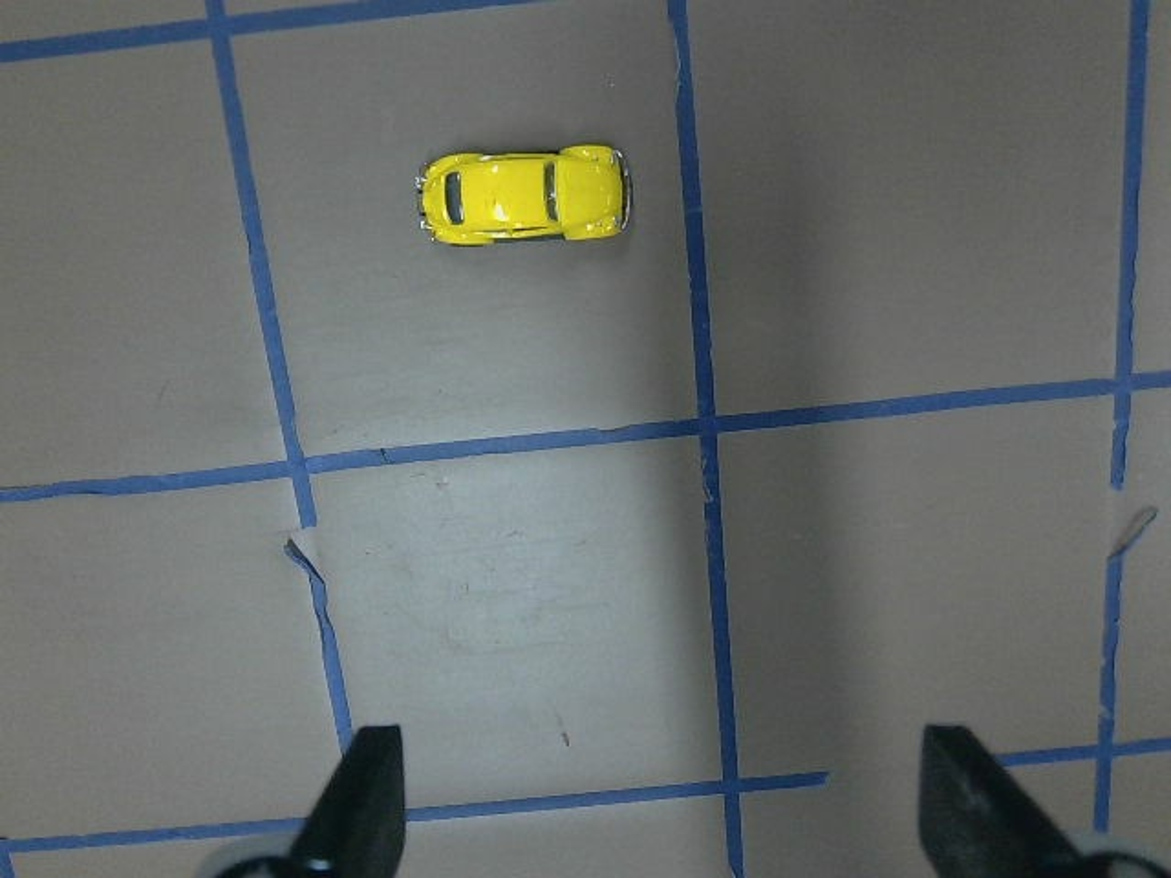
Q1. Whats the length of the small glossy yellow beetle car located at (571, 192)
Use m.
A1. 0.112 m

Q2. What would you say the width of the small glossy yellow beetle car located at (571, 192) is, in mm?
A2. 42 mm

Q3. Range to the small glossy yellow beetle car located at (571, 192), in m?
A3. 0.438 m

